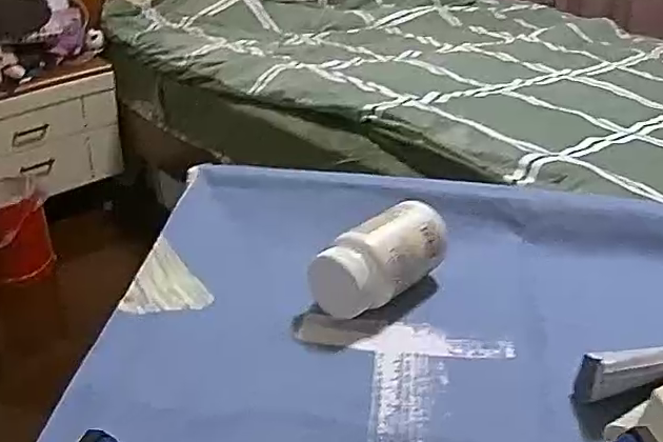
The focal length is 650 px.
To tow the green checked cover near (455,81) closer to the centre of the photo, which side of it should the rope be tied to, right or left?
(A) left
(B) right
A

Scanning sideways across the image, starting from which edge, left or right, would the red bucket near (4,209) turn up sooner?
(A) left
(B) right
A

